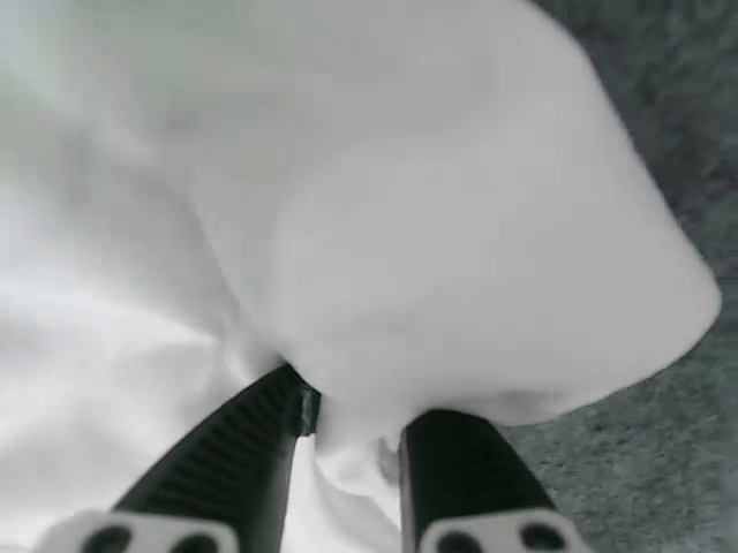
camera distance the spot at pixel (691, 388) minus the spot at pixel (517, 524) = 6 cm.
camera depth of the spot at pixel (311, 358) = 12 cm.
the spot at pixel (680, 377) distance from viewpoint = 13 cm.
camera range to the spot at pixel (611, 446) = 15 cm.
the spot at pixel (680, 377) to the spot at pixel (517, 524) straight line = 8 cm.
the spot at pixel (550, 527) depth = 8 cm.
